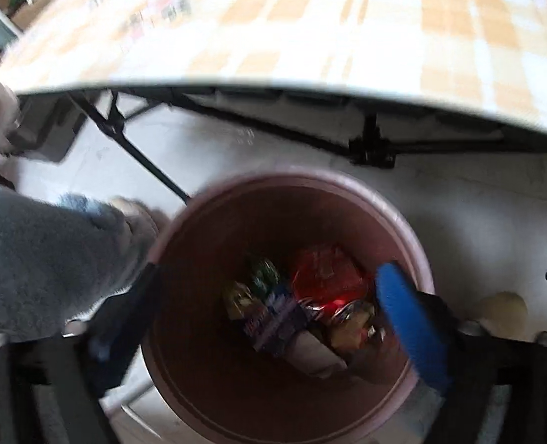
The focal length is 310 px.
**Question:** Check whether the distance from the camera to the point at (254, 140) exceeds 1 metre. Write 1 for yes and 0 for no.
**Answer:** 0

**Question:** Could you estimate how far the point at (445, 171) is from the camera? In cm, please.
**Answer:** Approximately 55.5 centimetres.

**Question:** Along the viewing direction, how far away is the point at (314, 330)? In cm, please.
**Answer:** Approximately 40.6 centimetres.

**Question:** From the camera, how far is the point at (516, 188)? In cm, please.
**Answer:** Approximately 49.1 centimetres.

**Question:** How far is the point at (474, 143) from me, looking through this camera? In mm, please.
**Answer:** Approximately 227 millimetres.

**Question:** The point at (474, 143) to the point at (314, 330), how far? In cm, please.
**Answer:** Approximately 30.8 centimetres.

